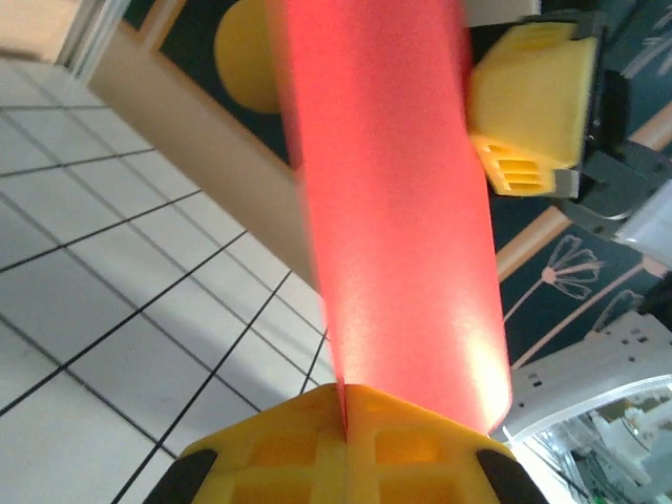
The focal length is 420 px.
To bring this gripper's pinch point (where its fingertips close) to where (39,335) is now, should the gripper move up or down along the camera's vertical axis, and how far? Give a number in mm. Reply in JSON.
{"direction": "down", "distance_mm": 33}

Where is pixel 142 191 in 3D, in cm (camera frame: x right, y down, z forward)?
(-26.7, -8.7, 57.5)

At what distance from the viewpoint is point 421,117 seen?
0.424 feet

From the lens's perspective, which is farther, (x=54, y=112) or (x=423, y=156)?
(x=54, y=112)

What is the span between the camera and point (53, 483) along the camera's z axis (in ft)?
0.91

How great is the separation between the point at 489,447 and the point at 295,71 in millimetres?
93

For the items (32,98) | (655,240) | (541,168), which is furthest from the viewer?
(32,98)

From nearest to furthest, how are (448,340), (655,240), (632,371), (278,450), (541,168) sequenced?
1. (278,450)
2. (541,168)
3. (448,340)
4. (655,240)
5. (632,371)

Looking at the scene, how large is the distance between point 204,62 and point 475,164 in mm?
674

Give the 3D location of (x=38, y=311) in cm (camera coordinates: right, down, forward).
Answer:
(-25.4, 4.9, 35.2)

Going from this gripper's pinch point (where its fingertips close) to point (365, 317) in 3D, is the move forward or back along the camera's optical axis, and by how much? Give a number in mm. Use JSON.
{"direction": "forward", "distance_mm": 31}

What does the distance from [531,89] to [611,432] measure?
1.44m

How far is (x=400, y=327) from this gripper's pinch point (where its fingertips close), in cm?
4.5

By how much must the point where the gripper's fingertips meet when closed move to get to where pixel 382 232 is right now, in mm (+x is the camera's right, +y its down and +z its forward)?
(13, -41, 31)

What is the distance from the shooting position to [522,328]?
2.430 ft

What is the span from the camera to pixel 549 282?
27.97 inches

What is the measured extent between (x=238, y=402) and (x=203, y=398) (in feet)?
0.13

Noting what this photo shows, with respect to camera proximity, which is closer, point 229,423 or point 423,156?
point 423,156

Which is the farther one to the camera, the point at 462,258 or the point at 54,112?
the point at 54,112

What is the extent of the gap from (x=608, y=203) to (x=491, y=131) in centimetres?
17.1

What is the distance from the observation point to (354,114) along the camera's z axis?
115 mm

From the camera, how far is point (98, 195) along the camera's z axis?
0.51 metres

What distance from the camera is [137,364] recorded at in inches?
15.01

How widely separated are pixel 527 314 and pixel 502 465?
2.453 ft

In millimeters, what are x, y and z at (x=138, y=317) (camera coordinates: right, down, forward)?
(-199, 64, 420)

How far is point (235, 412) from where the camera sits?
0.42 metres

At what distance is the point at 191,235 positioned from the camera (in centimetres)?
58.2
